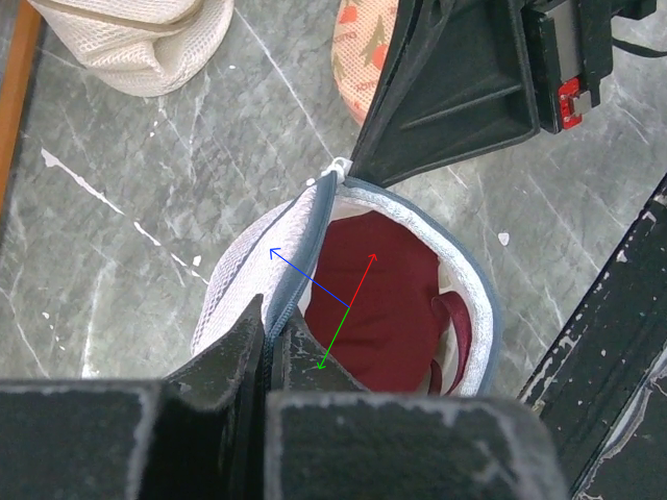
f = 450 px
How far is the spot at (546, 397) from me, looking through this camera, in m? 0.339 meters
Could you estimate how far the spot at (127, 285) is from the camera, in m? 0.347 meters
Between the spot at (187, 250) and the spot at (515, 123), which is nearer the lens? the spot at (515, 123)
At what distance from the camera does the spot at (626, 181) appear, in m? 0.379 meters
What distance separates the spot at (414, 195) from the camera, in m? 0.371 meters
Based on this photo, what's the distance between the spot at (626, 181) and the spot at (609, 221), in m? 0.038 meters
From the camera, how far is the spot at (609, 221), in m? 0.370 meters
